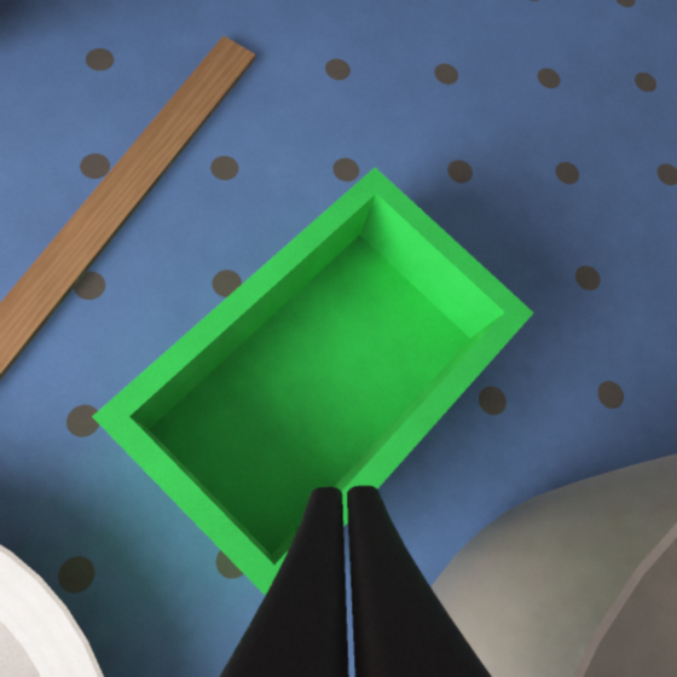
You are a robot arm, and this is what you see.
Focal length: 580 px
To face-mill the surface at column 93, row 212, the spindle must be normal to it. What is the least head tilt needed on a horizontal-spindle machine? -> Around 90°
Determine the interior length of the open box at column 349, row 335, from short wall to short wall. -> Around 11 centimeters
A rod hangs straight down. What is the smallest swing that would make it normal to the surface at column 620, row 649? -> Around 0°
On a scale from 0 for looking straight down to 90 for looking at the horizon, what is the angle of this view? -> Around 18°
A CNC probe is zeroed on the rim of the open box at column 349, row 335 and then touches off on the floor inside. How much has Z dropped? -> Around 3 centimeters
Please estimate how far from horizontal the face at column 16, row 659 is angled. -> Around 0°
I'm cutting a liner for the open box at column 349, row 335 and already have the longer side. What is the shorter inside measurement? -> Around 6 centimeters
